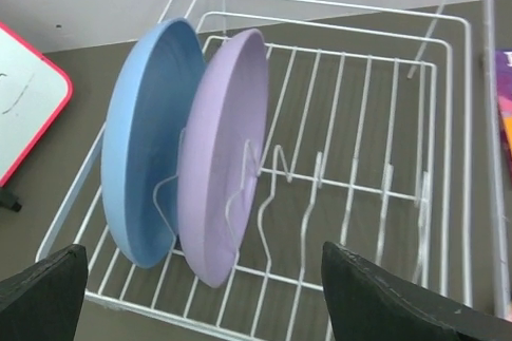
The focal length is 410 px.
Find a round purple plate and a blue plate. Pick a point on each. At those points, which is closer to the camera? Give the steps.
Round purple plate: at (207, 175), depth ~ 24.2 cm
Blue plate: at (157, 82), depth ~ 33.3 cm
Compare the depths: 24.2 < 33.3
Answer: round purple plate
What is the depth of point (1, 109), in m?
0.451
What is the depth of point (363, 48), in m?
0.525
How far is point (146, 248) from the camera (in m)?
0.341
